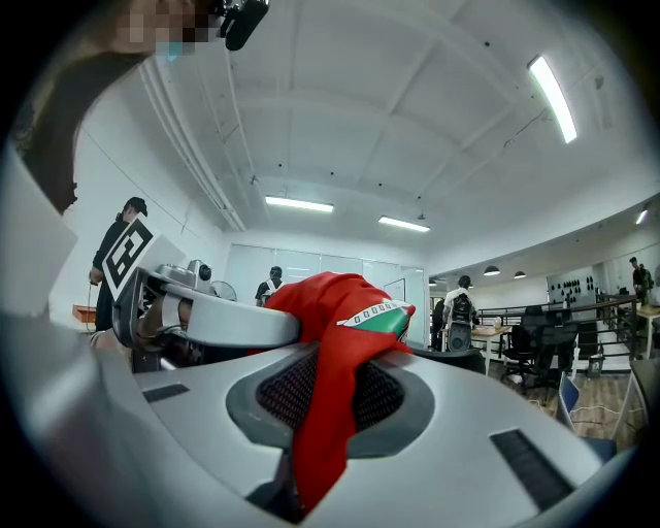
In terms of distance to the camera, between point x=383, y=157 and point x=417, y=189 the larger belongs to point x=417, y=189.
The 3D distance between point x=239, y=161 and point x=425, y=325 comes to 6.45 metres.
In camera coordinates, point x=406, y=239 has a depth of 4.53 metres.
